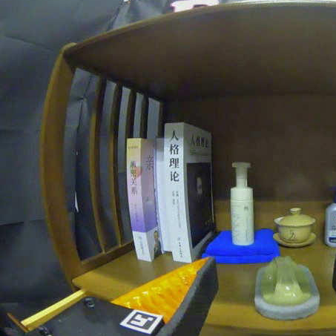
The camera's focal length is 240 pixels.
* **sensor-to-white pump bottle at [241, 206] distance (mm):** 432
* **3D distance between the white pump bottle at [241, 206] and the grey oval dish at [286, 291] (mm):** 238
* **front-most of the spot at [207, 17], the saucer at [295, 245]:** spot at [207, 17]
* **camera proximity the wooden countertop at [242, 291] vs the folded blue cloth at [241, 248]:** wooden countertop
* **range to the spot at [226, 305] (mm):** 259
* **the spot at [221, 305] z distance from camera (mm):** 261
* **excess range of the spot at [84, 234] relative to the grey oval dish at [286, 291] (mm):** 755
